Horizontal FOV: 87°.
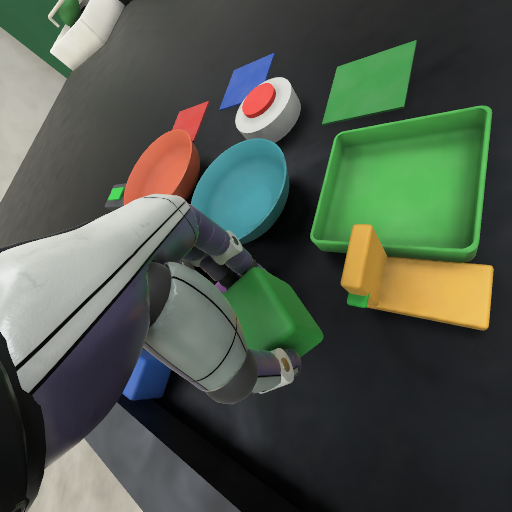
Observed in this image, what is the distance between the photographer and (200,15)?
30.38 inches

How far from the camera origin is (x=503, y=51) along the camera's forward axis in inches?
10.58

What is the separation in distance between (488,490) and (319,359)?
13.8 cm

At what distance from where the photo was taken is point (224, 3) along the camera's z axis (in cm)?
70.5

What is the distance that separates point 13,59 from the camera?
418.0 cm

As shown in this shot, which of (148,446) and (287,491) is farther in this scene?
(148,446)

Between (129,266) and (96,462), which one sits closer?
(129,266)

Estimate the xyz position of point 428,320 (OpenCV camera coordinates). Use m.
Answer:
(0.147, 0.055, 0.227)

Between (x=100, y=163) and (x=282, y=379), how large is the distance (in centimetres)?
90.8

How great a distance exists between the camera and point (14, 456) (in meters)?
0.040

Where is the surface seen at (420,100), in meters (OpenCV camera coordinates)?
(0.186, -0.175, 0.301)

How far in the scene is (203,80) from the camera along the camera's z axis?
61.8 centimetres

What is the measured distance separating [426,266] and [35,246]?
0.848 feet

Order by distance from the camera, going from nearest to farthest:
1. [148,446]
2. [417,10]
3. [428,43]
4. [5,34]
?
[148,446] → [428,43] → [417,10] → [5,34]

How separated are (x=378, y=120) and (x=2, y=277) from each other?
37.4 cm

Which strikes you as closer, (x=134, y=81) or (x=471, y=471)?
(x=471, y=471)

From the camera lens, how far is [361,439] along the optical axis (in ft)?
0.737

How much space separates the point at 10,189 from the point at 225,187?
169.8 cm

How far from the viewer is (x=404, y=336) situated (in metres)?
0.233

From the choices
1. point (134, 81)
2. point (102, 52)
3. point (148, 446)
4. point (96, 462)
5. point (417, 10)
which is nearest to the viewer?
point (148, 446)

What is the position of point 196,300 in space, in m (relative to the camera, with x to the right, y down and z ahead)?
(-0.018, 0.014, 0.083)

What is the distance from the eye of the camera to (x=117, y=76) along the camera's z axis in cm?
104.3

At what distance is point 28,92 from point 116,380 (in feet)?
20.584
